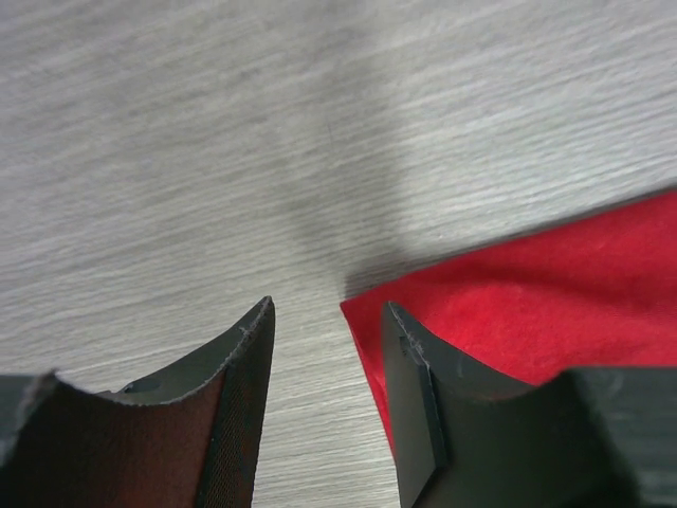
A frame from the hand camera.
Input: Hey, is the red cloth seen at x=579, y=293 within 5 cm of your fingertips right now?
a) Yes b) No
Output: b
